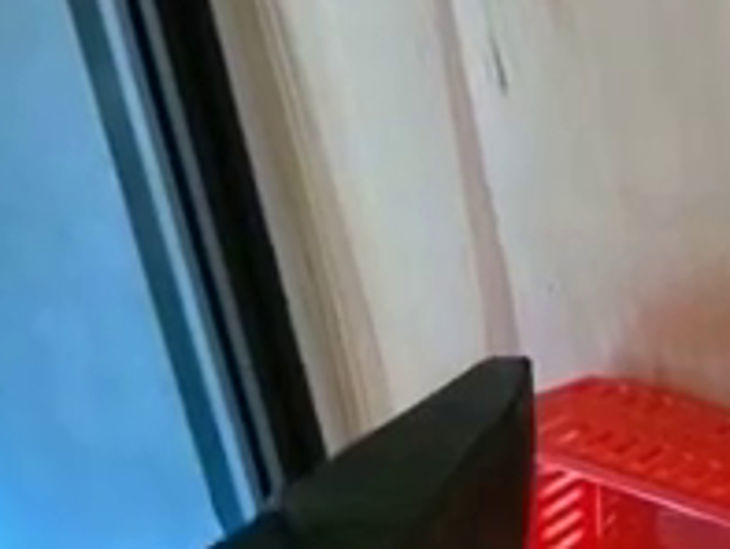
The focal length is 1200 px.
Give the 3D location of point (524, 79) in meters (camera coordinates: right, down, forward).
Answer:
(0.042, -0.052, 0.318)

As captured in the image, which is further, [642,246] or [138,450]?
[138,450]

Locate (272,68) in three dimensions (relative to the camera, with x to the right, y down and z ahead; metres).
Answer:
(-0.027, -0.063, 0.384)

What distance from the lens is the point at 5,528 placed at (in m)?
2.33

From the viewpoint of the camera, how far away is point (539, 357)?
351 mm

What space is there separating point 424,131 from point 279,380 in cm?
11.2

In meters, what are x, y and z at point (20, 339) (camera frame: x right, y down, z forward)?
(-0.515, 0.097, 2.071)

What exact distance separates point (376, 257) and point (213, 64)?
8.0 cm

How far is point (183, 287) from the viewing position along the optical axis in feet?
1.39

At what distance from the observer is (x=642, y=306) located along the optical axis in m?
0.32

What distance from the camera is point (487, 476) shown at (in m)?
0.09

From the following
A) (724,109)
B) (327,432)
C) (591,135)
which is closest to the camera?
(724,109)

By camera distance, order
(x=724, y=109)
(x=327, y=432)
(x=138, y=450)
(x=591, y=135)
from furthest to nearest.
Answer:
(x=138, y=450), (x=327, y=432), (x=591, y=135), (x=724, y=109)

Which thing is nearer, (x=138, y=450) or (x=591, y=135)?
(x=591, y=135)

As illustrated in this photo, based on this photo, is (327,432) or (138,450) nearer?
(327,432)

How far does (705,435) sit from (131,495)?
1.81 m

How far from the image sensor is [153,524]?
2.03 m

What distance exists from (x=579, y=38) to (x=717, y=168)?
0.161 feet

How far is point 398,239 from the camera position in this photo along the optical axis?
1.224ft

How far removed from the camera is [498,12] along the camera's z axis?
1.039 feet

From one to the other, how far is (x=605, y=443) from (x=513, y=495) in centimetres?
20.3

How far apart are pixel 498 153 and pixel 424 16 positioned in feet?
0.14

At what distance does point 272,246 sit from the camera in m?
0.41
